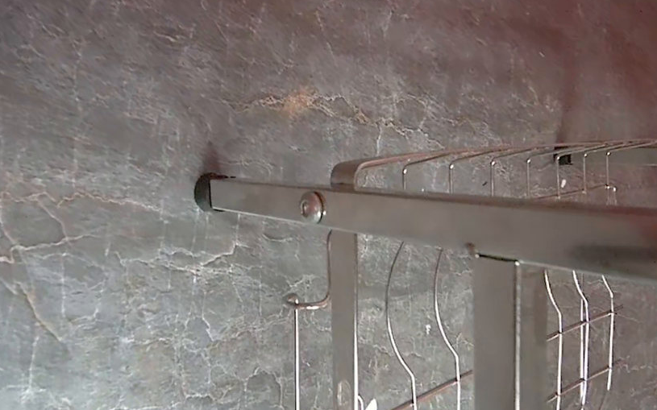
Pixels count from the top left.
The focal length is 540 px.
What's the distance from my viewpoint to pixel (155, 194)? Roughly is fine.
Measured from the camera, pixel (155, 194) is 0.22 m away.

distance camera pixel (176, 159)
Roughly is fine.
The image puts pixel (176, 159) at a depth of 0.23 m.

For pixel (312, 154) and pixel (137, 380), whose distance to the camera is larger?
Of pixel (312, 154) and pixel (137, 380), the one sitting further away is pixel (312, 154).

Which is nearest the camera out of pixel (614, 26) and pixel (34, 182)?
In this photo, of pixel (614, 26) and pixel (34, 182), the one closer to the camera is pixel (34, 182).

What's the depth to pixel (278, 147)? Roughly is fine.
The camera sees pixel (278, 147) at a depth of 0.26 m.

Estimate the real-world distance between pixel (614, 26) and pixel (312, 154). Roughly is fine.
Measured point to point, pixel (614, 26) and pixel (312, 154) are 0.36 m apart.

